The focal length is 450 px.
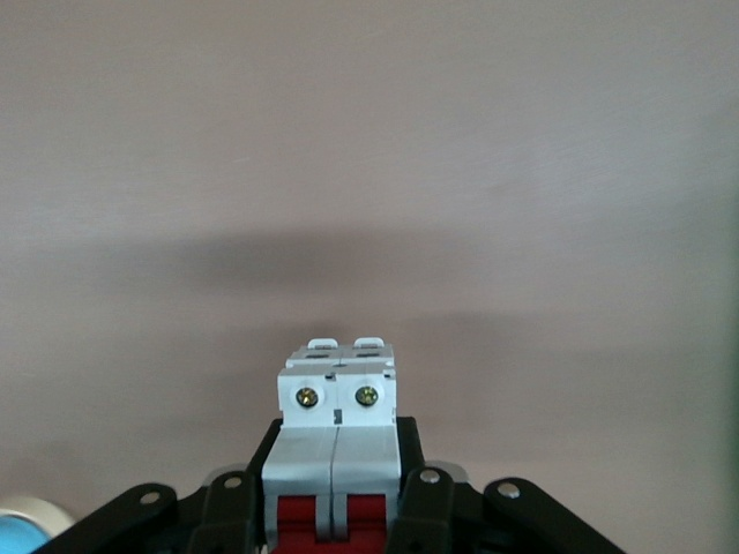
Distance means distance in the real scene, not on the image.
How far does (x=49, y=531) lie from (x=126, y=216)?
192 millimetres

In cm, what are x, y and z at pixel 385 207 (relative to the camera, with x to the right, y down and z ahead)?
(0.6, -3.6, 22.6)

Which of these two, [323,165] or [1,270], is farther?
[1,270]

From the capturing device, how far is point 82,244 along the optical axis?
0.794 ft

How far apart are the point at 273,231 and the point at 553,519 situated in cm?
18.0

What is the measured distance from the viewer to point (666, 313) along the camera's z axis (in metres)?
0.221

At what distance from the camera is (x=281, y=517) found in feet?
0.369

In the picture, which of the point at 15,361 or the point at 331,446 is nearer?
the point at 331,446

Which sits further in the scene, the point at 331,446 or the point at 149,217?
the point at 149,217

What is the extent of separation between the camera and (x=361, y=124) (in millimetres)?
221

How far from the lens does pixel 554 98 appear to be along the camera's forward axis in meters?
0.212

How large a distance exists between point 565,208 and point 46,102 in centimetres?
27.3

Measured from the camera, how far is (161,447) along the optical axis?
9.99 inches

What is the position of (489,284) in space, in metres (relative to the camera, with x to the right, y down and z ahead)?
(0.059, 0.003, 0.226)

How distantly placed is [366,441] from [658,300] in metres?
0.175

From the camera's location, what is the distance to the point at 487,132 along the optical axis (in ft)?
0.711

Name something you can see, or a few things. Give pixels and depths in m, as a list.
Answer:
- breaker [340,444]: 0.126 m

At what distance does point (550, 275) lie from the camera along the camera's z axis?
223 mm
